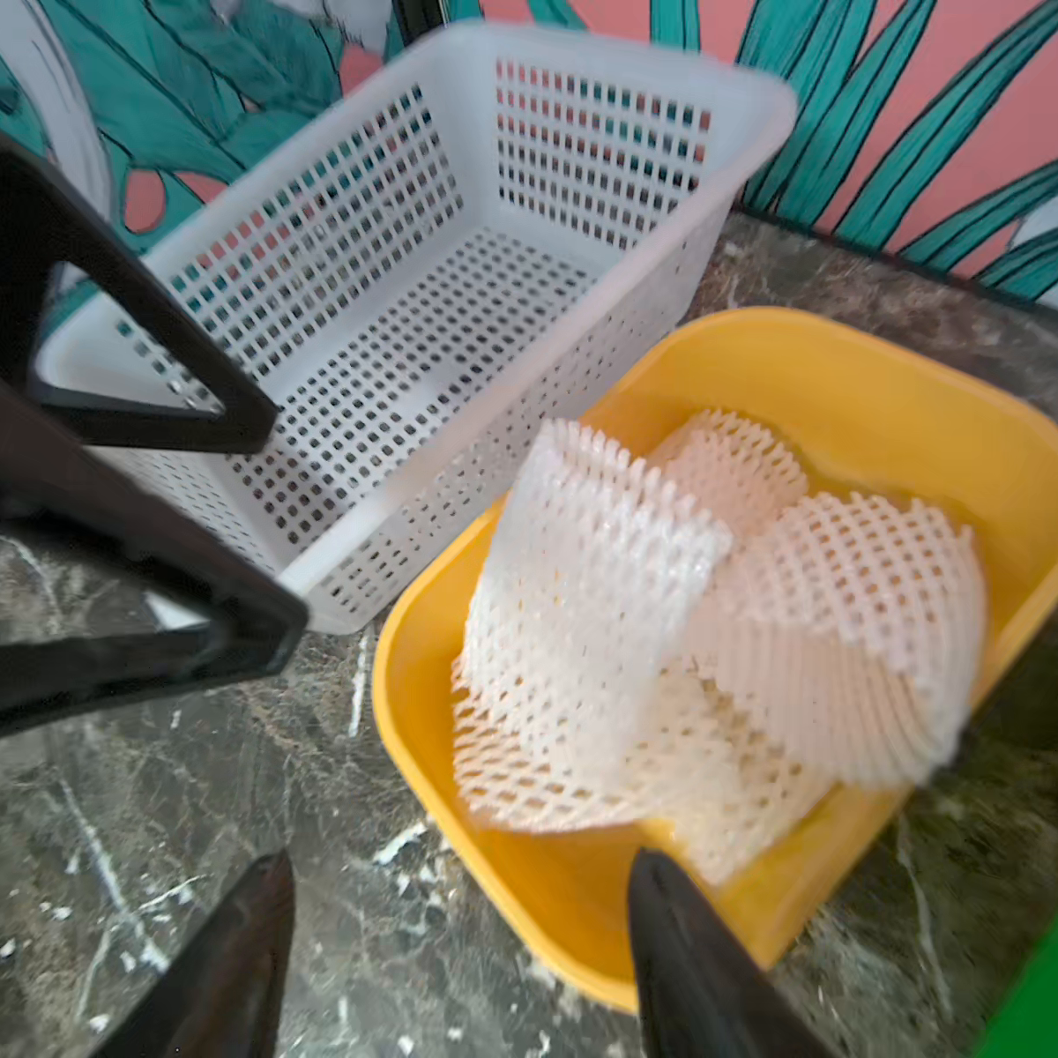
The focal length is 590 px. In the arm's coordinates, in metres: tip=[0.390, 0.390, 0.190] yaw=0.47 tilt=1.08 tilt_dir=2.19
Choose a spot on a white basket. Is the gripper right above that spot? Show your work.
White basket: pixel (440, 303)
Spot straight below the gripper: (547, 928)
Error right in the image ≈ -0.054 m
Error up in the image ≈ 0.355 m
Image right, in the arm's axes = (cos(yaw), sin(yaw)) = (cos(0.47), sin(0.47)) = (0.892, 0.453)
Image up, in the arm's axes = (-sin(yaw), cos(yaw)) = (-0.453, 0.892)
Move = error right × image right + error up × image up = -0.054 × (0.892, 0.453) + 0.355 × (-0.453, 0.892) = (-0.209, 0.292) m
New position = tip + move = (0.390, 0.390) + (-0.209, 0.292) = (0.181, 0.682) m
Distance to move = √((-0.209)² + 0.292²) = 0.359 m
Lined up (within 0.02 m)? 0.359 ≥ 0.02, so no
